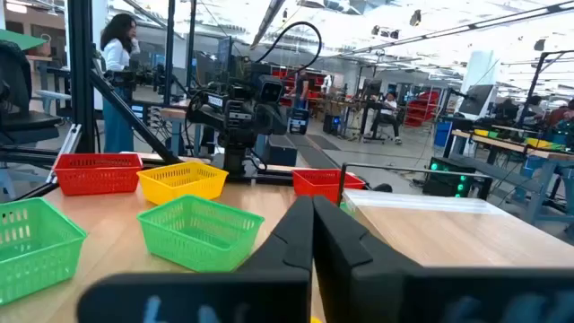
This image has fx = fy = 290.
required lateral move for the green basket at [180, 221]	Left.
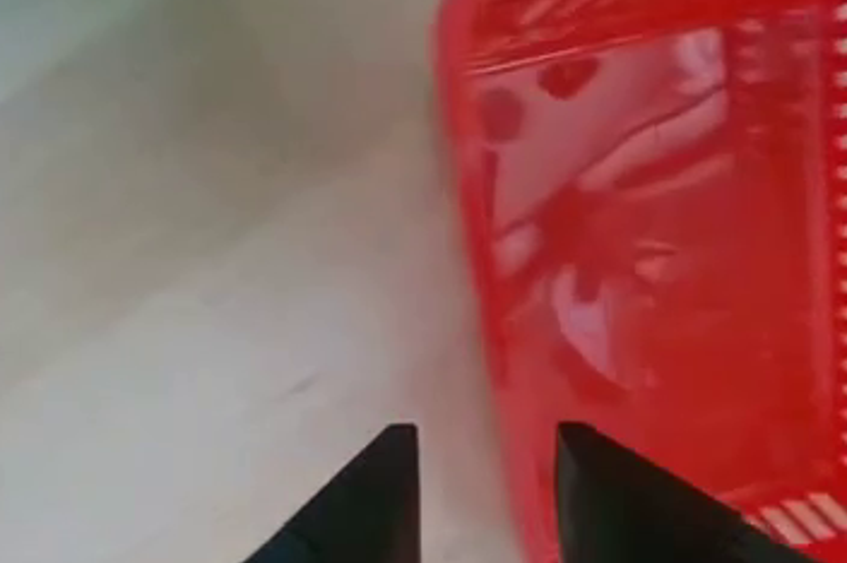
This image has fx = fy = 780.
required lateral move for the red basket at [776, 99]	Right.
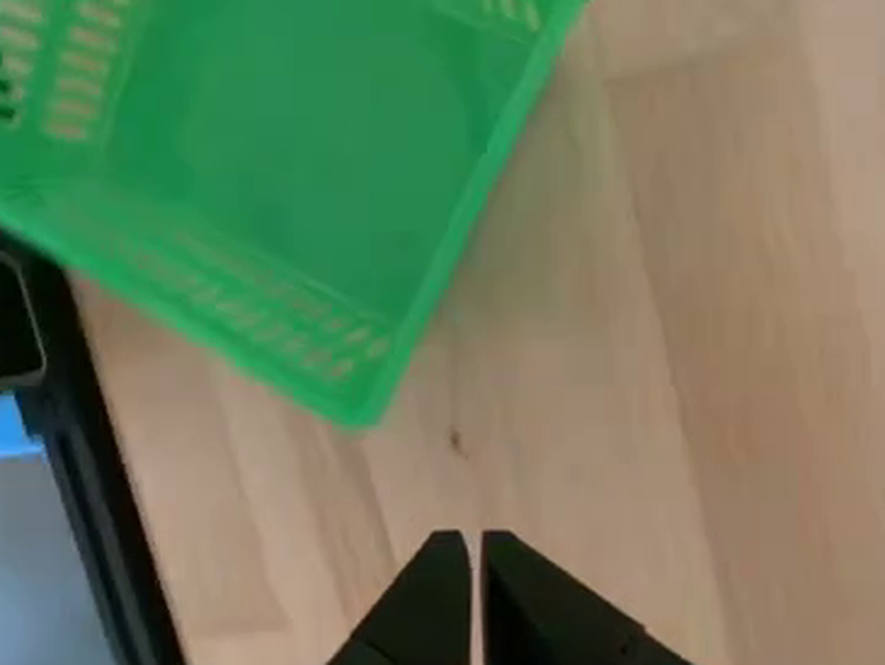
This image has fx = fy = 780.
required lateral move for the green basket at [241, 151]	Left.
